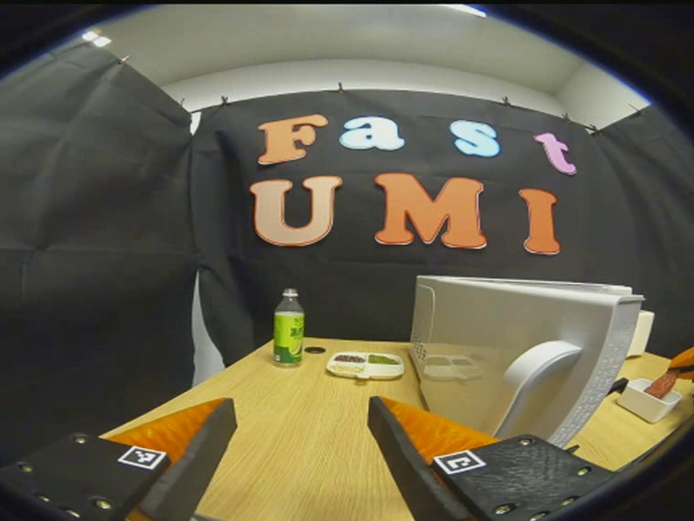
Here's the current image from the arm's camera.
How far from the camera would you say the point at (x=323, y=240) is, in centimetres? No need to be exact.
In this image, the depth of the point at (x=323, y=240) is roughly 102cm.
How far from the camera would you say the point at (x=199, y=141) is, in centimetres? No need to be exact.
In this image, the depth of the point at (x=199, y=141) is roughly 113cm.
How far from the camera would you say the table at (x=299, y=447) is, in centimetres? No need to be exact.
In this image, the depth of the table at (x=299, y=447) is roughly 29cm.
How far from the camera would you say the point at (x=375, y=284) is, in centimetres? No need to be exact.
In this image, the depth of the point at (x=375, y=284) is roughly 100cm.
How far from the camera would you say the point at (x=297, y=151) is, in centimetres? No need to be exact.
In this image, the depth of the point at (x=297, y=151) is roughly 108cm.
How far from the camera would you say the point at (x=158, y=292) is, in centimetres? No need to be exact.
In this image, the depth of the point at (x=158, y=292) is roughly 88cm.
